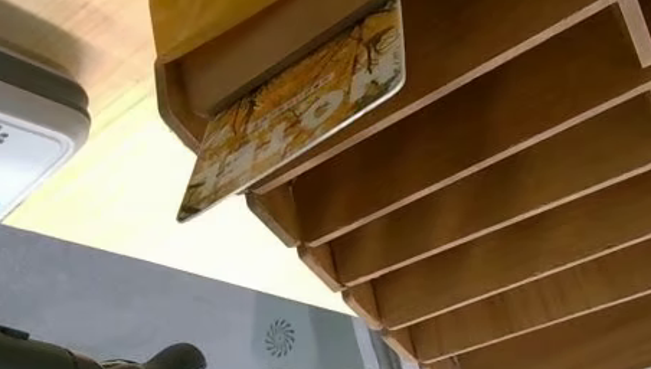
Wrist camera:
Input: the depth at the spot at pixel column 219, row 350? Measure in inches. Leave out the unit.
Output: 137.8
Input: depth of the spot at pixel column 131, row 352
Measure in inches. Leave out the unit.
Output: 122.9
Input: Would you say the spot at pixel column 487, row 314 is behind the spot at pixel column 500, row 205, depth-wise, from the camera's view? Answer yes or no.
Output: Yes
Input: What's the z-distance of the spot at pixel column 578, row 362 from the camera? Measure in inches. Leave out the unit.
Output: 9.3
